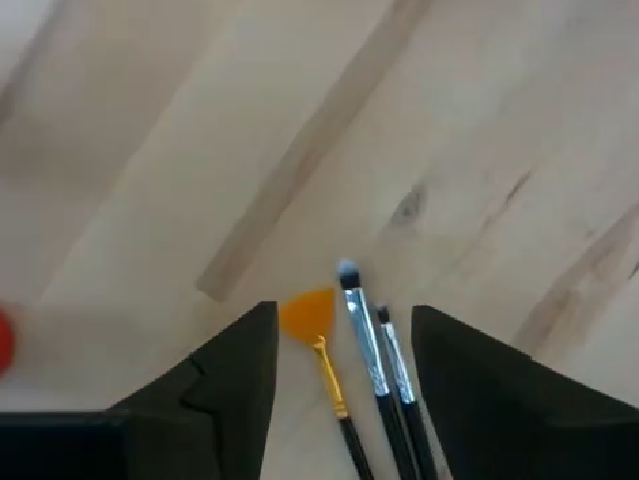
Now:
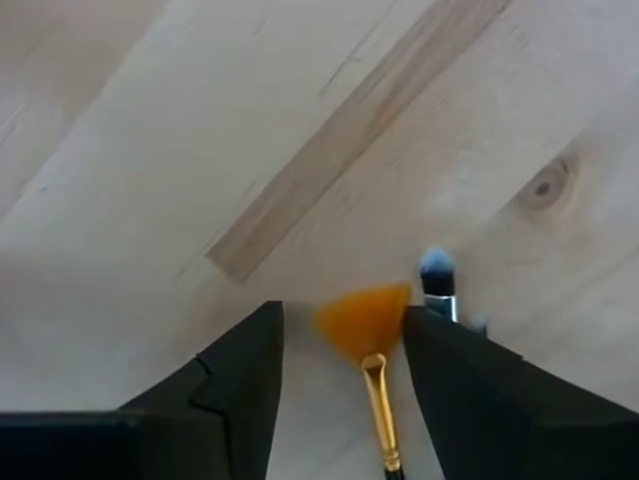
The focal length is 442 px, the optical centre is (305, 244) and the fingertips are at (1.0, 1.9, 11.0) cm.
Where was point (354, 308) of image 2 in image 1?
[299, 307]
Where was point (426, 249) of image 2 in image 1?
[339, 261]
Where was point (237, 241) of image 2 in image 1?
[215, 272]
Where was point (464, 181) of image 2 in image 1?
[358, 209]
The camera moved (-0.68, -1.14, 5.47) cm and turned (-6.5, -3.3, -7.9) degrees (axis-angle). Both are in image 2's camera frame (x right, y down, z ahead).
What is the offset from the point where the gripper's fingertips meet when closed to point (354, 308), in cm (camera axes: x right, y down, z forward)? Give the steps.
In image 1: (299, 307)
Lens distortion: small
Corrected for the turn = (299, 307) rotated by (6.5, 3.3, 7.9) degrees = (319, 257)
Shift in y = 257 - 308 = -51 px
Pixels from centre = 257 - 244 = 13 px
Depth = (focal length * move down - pixels from centre * move ahead) / shift = (442 * (-1.14) - 13 * 5.47) / (-51) = (-503.88 - 71.11) / (-51) = -574.99 / (-51) = 11.3 cm
Right of the camera = (x - centre x) * depth / focal length = (354 - 305) * 11.3 / 442 = 1.3 cm
Down from the camera = (y - centre y) * depth / focal length = (308 - 244) * 11.3 / 442 = 1.6 cm
From the fingertips = (right, down, depth) - fingertips = (1.3, 1.6, 11.3) - (1.0, 1.9, 11.0) = (0.3, -0.3, 0.3) cm
Between the fingers? yes
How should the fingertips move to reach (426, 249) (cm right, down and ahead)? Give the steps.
In image 1: (339, 261)
Lens distortion: small
Corrected for the turn = (339, 261) rotated by (6.5, 3.3, 7.9) degrees = (366, 217)
Shift in x = 366 - 426 = -60 px
Pixels from centre = 366 - 305 = 61 px
Depth = (focal length * move right - pixels from centre * move ahead) / shift = (442 * (-0.68) - 61 * 5.47) / (-60) = (-300.56 - 333.67) / (-60) = -634.23 / (-60) = 10.6 cm
Right of the camera = (x - centre x) * depth / focal length = (426 - 305) * 10.6 / 442 = 2.9 cm
Down from the camera = (y - centre y) * depth / focal length = (249 - 244) * 10.6 / 442 = 0.1 cm
From the fingertips = (right, down, depth) - fingertips = (2.9, 0.1, 10.6) - (1.0, 1.9, 11.0) = (1.9, -1.8, -0.4) cm
Between the fingers? maybe
